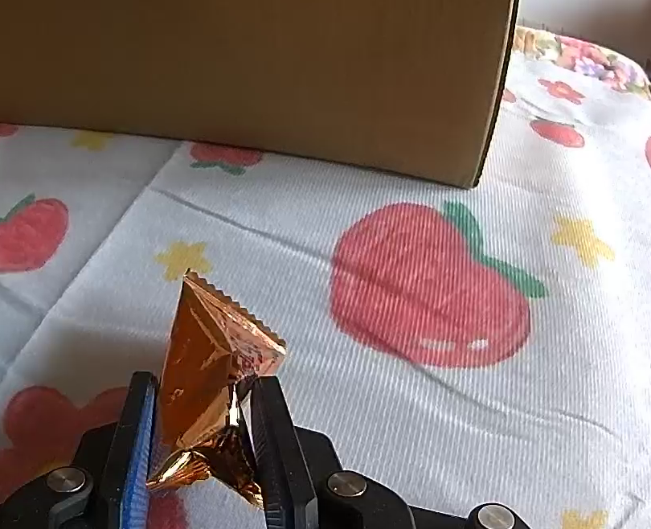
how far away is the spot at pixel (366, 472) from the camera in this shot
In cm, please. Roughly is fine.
around 12 cm
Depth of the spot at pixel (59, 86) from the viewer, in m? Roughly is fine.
around 0.22 m
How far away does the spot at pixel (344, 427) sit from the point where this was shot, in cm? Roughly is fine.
around 13 cm
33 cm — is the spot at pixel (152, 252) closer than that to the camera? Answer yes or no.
yes
